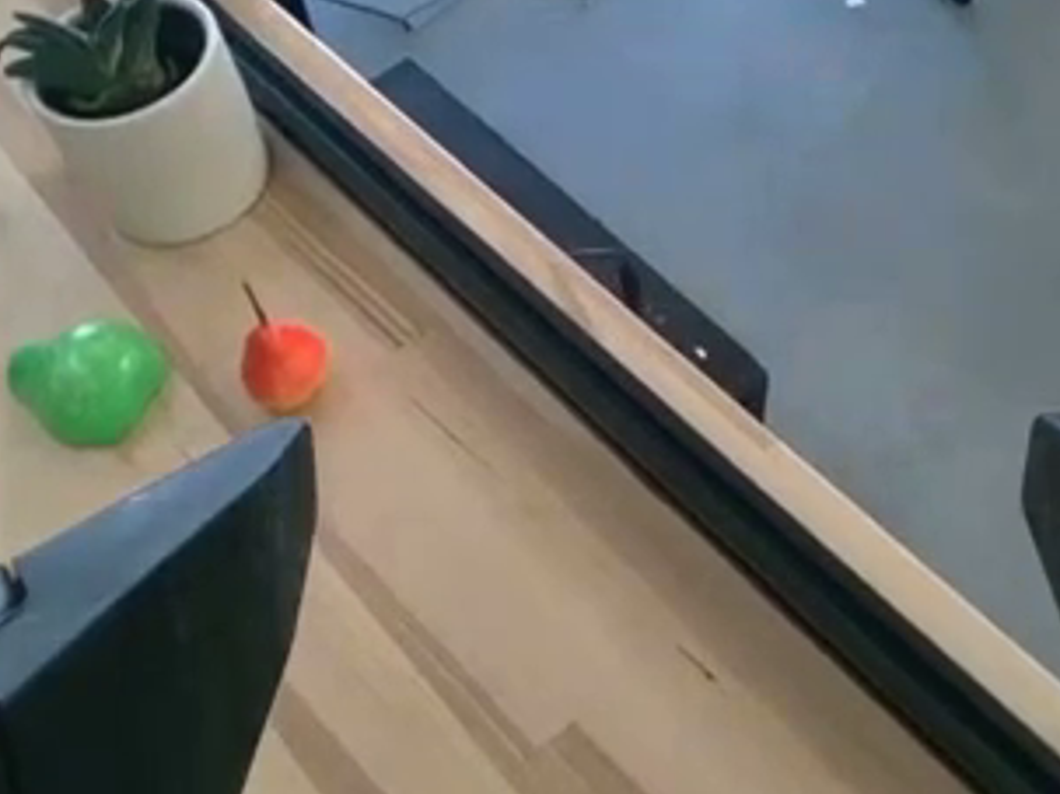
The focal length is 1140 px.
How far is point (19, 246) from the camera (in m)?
0.47
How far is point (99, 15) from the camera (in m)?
0.43
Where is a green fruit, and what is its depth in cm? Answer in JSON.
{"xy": [85, 379], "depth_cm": 40.8}
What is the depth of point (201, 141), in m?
0.43
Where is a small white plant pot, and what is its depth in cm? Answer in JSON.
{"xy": [169, 159], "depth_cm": 43.1}
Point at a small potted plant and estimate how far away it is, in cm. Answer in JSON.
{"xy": [124, 71], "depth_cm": 42.5}
